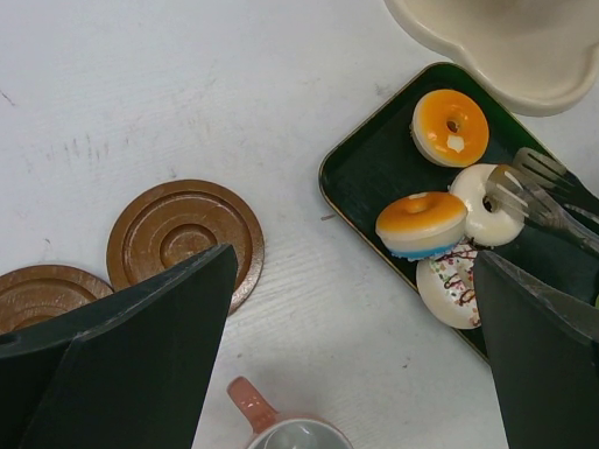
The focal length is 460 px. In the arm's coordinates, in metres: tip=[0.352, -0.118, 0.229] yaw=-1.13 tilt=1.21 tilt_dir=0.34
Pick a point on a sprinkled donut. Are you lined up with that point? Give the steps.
Sprinkled donut: at (444, 276)
Spot straight below the gripper: (297, 311)
Error right in the image ≈ 0.099 m
Error up in the image ≈ 0.023 m
Image right, in the arm's axes = (cos(yaw), sin(yaw)) = (cos(-1.13), sin(-1.13)) = (0.427, -0.904)
Image up, in the arm's axes = (-sin(yaw), cos(yaw)) = (0.904, 0.427)
Move = error right × image right + error up × image up = 0.099 × (0.427, -0.904) + 0.023 × (0.904, 0.427) = (0.063, -0.080) m
Target = tip + move = (0.352, -0.118) + (0.063, -0.080) = (0.415, -0.198) m
Distance to move = √(0.063² + (-0.080)²) = 0.102 m
Lined up (within 0.02 m)? 0.102 ≥ 0.02, so no
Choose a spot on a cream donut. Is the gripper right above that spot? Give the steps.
Cream donut: at (493, 229)
Spot straight below the gripper: (297, 311)
Error right in the image ≈ 0.148 m
Error up in the image ≈ 0.065 m
Image right, in the arm's axes = (cos(yaw), sin(yaw)) = (cos(-1.13), sin(-1.13)) = (0.427, -0.904)
Image up, in the arm's axes = (-sin(yaw), cos(yaw)) = (0.904, 0.427)
Move = error right × image right + error up × image up = 0.148 × (0.427, -0.904) + 0.065 × (0.904, 0.427) = (0.122, -0.106) m
Target = tip + move = (0.352, -0.118) + (0.122, -0.106) = (0.474, -0.224) m
Distance to move = √(0.122² + (-0.106)²) = 0.162 m
Lined up (within 0.02 m)? 0.162 ≥ 0.02, so no
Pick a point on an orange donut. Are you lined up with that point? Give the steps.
Orange donut: at (449, 124)
Spot straight below the gripper: (297, 311)
Error right in the image ≈ 0.115 m
Error up in the image ≈ 0.156 m
Image right, in the arm's axes = (cos(yaw), sin(yaw)) = (cos(-1.13), sin(-1.13)) = (0.427, -0.904)
Image up, in the arm's axes = (-sin(yaw), cos(yaw)) = (0.904, 0.427)
Move = error right × image right + error up × image up = 0.115 × (0.427, -0.904) + 0.156 × (0.904, 0.427) = (0.190, -0.037) m
Target = tip + move = (0.352, -0.118) + (0.190, -0.037) = (0.542, -0.155) m
Distance to move = √(0.190² + (-0.037)²) = 0.194 m
Lined up (within 0.02 m)? 0.194 ≥ 0.02, so no
